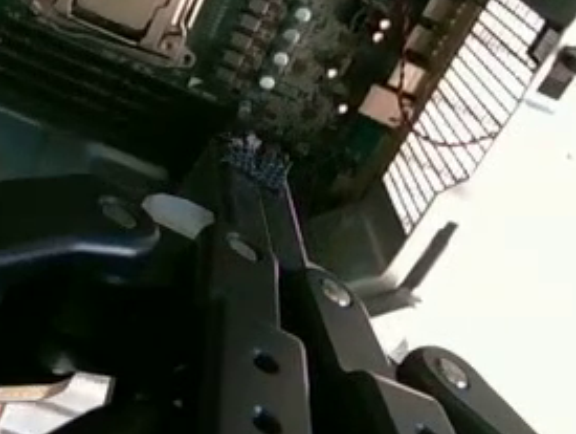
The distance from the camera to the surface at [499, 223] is 539 mm.
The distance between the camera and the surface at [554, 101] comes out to 320 mm.
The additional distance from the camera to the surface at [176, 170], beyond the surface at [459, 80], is 80 mm.
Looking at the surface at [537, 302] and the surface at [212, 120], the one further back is the surface at [537, 302].
